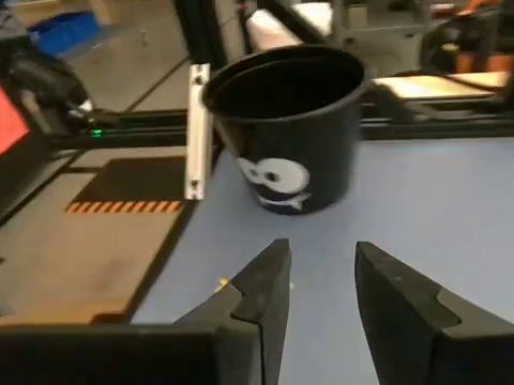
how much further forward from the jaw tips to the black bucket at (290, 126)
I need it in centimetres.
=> About 16.5 cm along the axis.
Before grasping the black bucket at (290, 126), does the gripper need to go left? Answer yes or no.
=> Yes.
